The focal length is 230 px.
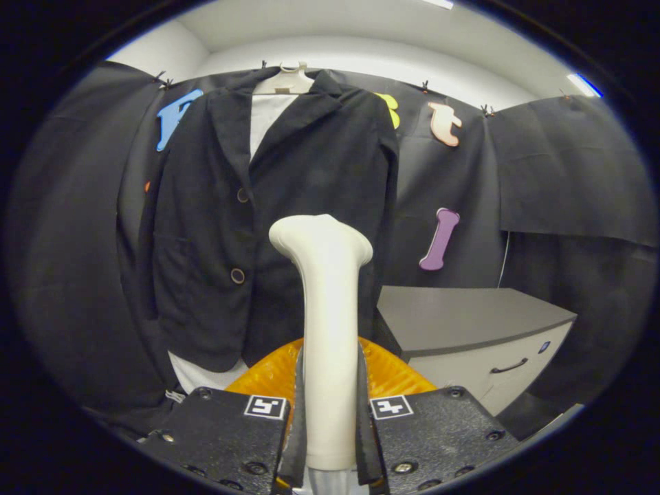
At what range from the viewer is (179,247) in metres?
0.286

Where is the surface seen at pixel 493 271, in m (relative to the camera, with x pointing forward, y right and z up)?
(0.861, 0.778, -0.120)

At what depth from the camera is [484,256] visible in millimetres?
865

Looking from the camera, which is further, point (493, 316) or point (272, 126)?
point (493, 316)

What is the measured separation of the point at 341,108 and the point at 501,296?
25.89 inches

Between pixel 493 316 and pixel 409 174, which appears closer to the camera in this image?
pixel 493 316

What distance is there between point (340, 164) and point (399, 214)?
0.577 metres

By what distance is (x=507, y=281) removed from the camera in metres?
0.823

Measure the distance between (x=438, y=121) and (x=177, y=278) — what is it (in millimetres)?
1111

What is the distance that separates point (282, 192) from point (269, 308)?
18.6 centimetres

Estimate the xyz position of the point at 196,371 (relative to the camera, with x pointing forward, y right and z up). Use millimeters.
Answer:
(288, -239, -248)

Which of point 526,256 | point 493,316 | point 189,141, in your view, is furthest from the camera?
point 526,256

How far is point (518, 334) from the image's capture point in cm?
25.1

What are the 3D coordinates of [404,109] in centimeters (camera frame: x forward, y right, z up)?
(76.7, 31.8, 69.5)

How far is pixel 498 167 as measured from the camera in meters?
0.791

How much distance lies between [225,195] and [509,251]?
44.98 inches

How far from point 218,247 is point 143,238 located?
0.586ft

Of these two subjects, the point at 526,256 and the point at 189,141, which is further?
the point at 526,256

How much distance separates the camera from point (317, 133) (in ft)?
1.013

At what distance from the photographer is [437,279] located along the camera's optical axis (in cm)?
90.4

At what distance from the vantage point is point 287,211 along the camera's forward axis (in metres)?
0.302

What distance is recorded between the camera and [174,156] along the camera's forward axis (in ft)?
0.946

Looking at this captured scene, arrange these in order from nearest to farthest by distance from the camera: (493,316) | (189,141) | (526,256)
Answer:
(189,141), (493,316), (526,256)
